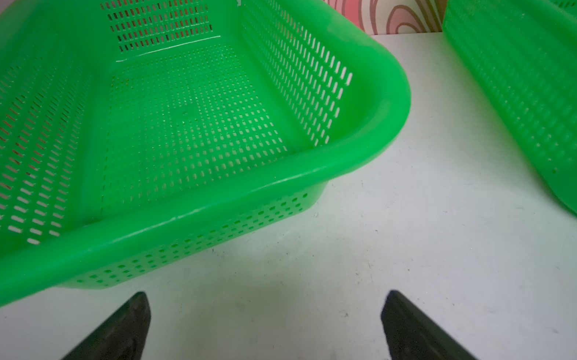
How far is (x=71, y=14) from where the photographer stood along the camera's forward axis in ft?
0.836

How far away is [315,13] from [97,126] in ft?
0.784

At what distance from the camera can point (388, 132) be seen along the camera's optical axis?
115mm

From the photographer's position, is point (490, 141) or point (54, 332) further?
point (490, 141)

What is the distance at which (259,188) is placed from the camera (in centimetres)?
9.7

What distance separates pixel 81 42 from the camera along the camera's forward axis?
267 millimetres

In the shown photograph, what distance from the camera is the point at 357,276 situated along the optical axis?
0.170 meters

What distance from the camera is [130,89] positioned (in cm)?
28.1

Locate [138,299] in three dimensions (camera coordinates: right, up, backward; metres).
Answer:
(-0.054, -0.040, -0.085)

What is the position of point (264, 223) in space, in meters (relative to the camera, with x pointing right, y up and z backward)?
(-0.018, -0.030, -0.181)

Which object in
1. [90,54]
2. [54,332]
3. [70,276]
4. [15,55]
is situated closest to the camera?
[70,276]

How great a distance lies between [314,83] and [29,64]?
0.807 feet

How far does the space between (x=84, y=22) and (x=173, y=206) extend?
331mm

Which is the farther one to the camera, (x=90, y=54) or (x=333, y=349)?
(x=90, y=54)

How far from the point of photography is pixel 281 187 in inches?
3.94

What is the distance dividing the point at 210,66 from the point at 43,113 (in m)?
0.184

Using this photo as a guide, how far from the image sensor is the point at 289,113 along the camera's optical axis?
0.800 feet

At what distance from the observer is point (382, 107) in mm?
124

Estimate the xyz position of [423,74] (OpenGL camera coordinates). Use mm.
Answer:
(153, 114, -293)

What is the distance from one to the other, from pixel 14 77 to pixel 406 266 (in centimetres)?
32.0

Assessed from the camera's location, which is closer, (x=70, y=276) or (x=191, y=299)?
(x=70, y=276)

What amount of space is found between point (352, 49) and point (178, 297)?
18.7cm

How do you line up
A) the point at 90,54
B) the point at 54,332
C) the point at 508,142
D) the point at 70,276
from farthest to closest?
the point at 90,54, the point at 508,142, the point at 54,332, the point at 70,276
